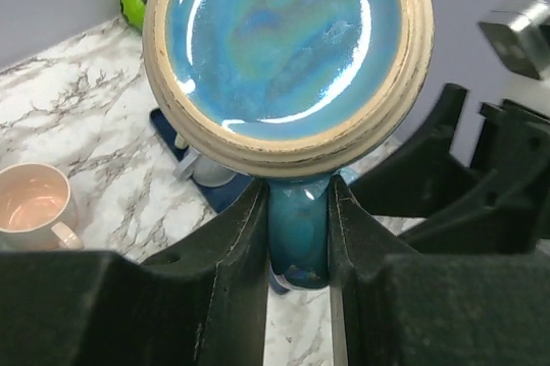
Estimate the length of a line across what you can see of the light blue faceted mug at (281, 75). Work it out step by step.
Actual size ≈ 7.6 cm
Edges: (147, 11), (393, 129)
Size in pixels = √((393 - 147)² + (129 - 11)²) = 273 px
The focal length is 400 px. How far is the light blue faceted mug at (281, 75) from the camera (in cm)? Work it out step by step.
Depth = focal length · actual size / size in pixels = 400 · 7.6 / 273 = 11.1 cm
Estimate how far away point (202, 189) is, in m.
0.619
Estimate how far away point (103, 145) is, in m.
0.607
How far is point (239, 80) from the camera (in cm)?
10.8
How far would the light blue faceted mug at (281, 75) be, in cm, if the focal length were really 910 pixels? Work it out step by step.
Depth = focal length · actual size / size in pixels = 910 · 7.6 / 273 = 25.3 cm
